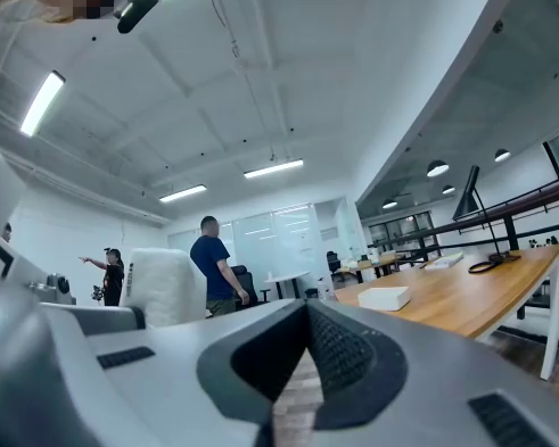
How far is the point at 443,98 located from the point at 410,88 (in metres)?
0.38

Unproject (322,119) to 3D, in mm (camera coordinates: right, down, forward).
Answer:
(901, -2267, 3300)

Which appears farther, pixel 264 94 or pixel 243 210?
pixel 243 210

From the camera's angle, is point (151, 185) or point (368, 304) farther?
point (151, 185)

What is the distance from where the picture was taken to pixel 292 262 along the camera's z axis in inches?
163.23

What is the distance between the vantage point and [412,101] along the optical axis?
123.7 centimetres

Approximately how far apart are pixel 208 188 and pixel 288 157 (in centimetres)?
249.3

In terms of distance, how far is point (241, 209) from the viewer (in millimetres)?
4640

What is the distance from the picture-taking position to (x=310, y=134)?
3.49 m

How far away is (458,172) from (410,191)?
86.54 inches

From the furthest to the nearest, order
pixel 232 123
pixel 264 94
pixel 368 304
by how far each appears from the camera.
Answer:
pixel 232 123 → pixel 264 94 → pixel 368 304

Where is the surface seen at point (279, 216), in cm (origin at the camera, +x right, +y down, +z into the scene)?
(-0.3, -17.5, 442.8)

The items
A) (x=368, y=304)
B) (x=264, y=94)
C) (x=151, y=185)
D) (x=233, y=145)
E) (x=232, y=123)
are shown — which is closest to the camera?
(x=368, y=304)

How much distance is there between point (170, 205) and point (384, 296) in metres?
6.03

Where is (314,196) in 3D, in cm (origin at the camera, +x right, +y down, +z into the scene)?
(91.1, -71.1, 435.2)

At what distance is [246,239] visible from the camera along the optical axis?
4464mm

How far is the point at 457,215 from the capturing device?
0.62m

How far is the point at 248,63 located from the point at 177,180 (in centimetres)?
359.4

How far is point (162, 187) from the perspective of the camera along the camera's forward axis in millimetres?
4565

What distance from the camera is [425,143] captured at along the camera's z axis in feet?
12.21

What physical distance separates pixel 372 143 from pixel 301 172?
2.26 metres

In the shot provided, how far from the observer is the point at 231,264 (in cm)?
440.5
